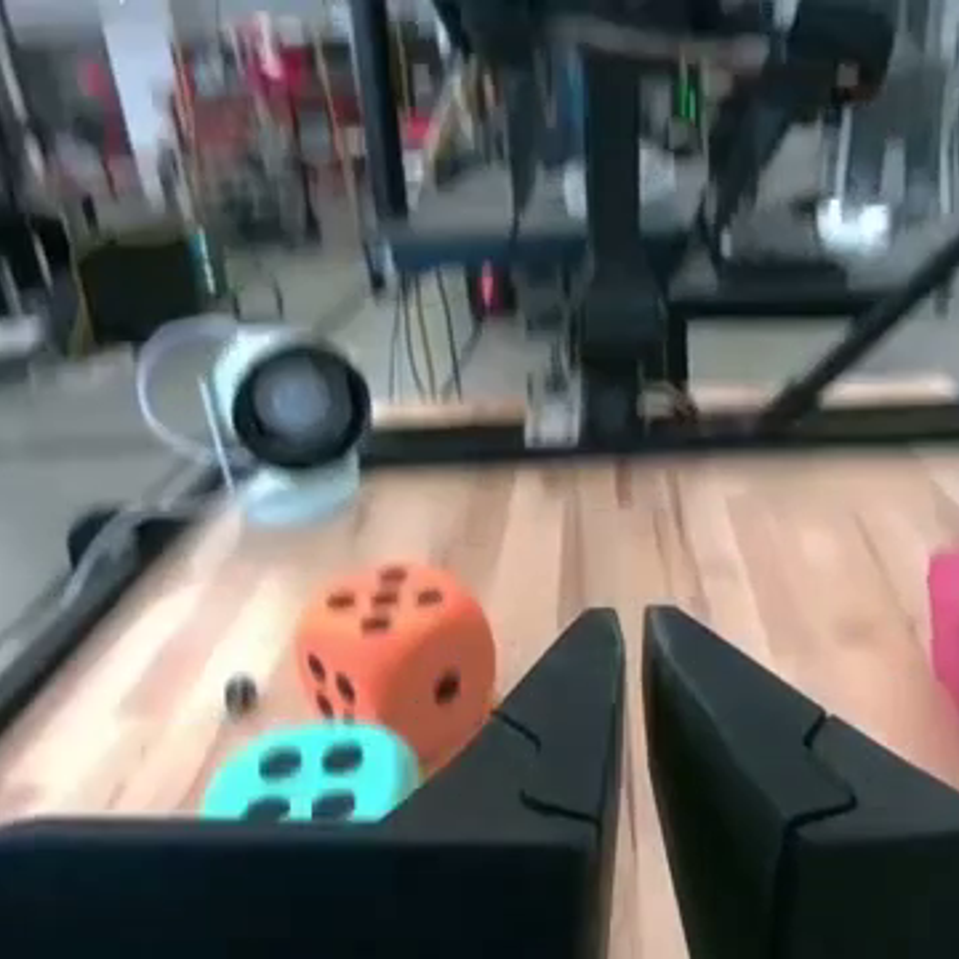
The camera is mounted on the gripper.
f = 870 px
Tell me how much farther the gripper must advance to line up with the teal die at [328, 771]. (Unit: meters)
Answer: 0.187
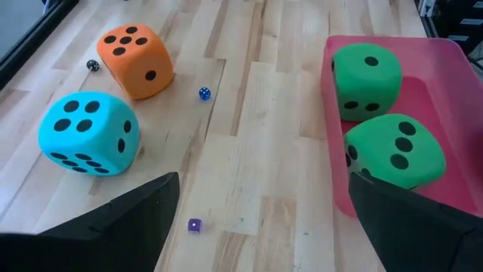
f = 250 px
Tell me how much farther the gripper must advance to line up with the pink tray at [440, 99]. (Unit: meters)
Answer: 0.266
